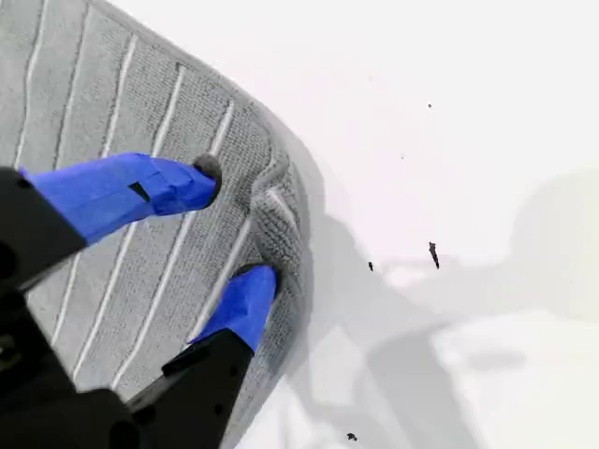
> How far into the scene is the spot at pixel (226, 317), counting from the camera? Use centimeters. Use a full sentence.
The picture puts the spot at pixel (226, 317) at a depth of 11.2 cm.
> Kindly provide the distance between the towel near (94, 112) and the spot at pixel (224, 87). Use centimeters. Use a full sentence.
In the real scene, the towel near (94, 112) and the spot at pixel (224, 87) are separated by 6.2 cm, point to point.
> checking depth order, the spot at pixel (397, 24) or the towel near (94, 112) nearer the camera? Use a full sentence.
Of the spot at pixel (397, 24) and the towel near (94, 112), nearest the camera position is the spot at pixel (397, 24).
